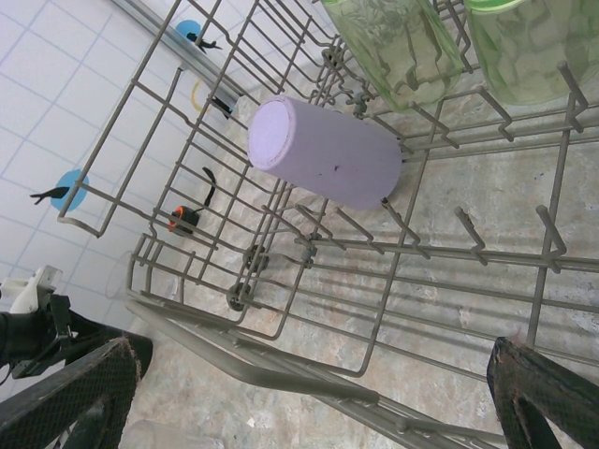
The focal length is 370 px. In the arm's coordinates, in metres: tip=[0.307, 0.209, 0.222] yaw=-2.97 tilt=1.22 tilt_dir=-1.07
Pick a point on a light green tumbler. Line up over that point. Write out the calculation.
Light green tumbler: pixel (520, 36)
Spot straight below the gripper: (541, 436)
Error right in the image ≈ 0.088 m, after correcting for the viewing angle (in raw pixels, the point is left of the landing spot)
Error up in the image ≈ 0.209 m
Image right, in the arm's axes = (cos(yaw), sin(yaw)) = (cos(-2.97), sin(-2.97)) = (-0.985, -0.171)
Image up, in the arm's axes = (-sin(yaw), cos(yaw)) = (0.171, -0.985)
Move = error right * image right + error up * image up = 0.088 * (-0.985, -0.171) + 0.209 * (0.171, -0.985) = (-0.051, -0.221) m
Goal = tip + move = (0.307, 0.209) + (-0.051, -0.221) = (0.256, -0.012) m
Length of the move = sqrt((-0.051)^2 + (-0.221)^2) = 0.227 m
Lined up before moving (within 0.02 m)? 0.227 >= 0.02, so no
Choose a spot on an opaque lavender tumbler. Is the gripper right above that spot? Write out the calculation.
Opaque lavender tumbler: pixel (342, 158)
Spot straight below the gripper: (541, 436)
Error right in the image ≈ -0.055 m
Error up in the image ≈ 0.193 m
Image right, in the arm's axes = (cos(yaw), sin(yaw)) = (cos(-2.97), sin(-2.97)) = (-0.985, -0.171)
Image up, in the arm's axes = (-sin(yaw), cos(yaw)) = (0.171, -0.985)
Move = error right * image right + error up * image up = -0.055 * (-0.985, -0.171) + 0.193 * (0.171, -0.985) = (0.087, -0.181) m
Goal = tip + move = (0.307, 0.209) + (0.087, -0.181) = (0.394, 0.028) m
Length of the move = sqrt(0.087^2 + (-0.181)^2) = 0.201 m
Lined up (within 0.02 m)? 0.201 >= 0.02, so no
